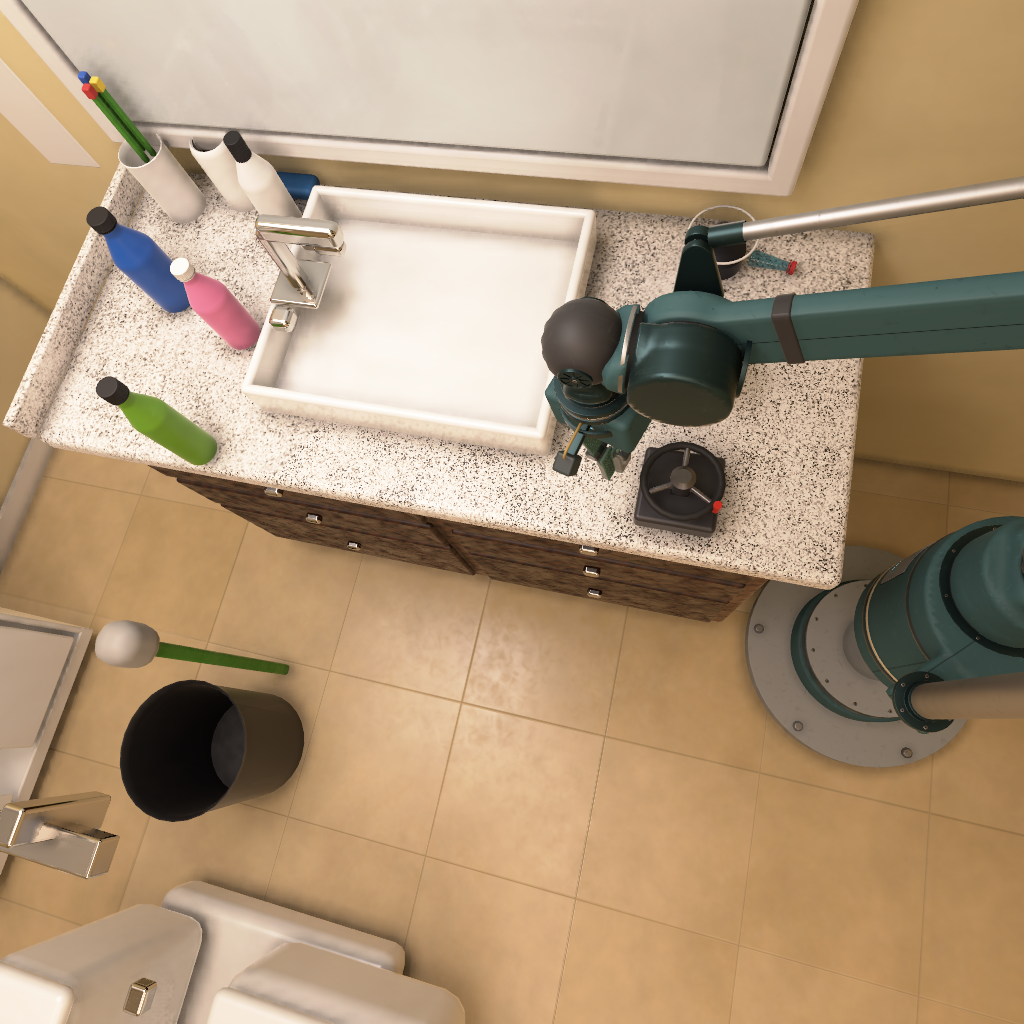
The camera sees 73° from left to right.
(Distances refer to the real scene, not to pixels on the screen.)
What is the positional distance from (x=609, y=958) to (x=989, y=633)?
121.5 cm

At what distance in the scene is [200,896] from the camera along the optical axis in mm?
1738

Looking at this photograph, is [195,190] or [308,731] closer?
[195,190]

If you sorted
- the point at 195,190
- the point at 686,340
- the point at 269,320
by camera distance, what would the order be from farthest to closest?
1. the point at 195,190
2. the point at 269,320
3. the point at 686,340

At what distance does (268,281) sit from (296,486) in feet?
1.371

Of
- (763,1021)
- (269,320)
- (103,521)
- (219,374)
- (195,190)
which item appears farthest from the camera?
(103,521)

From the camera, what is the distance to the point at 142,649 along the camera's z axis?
1335 mm

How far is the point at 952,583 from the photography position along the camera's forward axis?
1070 millimetres

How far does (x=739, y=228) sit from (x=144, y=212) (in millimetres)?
1276

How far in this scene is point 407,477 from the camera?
1128 mm

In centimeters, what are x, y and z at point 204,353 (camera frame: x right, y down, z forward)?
(-56.3, -29.0, 125.5)

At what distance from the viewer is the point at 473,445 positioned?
1.128 meters

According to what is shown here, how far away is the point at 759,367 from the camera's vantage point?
3.606ft

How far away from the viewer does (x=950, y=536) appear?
43.64 inches

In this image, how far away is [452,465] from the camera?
112.3cm

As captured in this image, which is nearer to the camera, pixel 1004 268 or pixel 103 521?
pixel 1004 268

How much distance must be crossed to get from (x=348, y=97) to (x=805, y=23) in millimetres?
652

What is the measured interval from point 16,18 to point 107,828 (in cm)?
191.3

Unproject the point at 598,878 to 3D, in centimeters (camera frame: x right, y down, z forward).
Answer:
(21.8, 92.6, 173.2)

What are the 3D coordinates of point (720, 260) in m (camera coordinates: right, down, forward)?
(0.341, -0.412, 1.122)

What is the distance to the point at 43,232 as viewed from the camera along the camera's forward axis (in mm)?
1753

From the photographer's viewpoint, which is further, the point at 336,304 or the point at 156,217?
the point at 156,217

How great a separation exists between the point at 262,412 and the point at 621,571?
0.740 meters
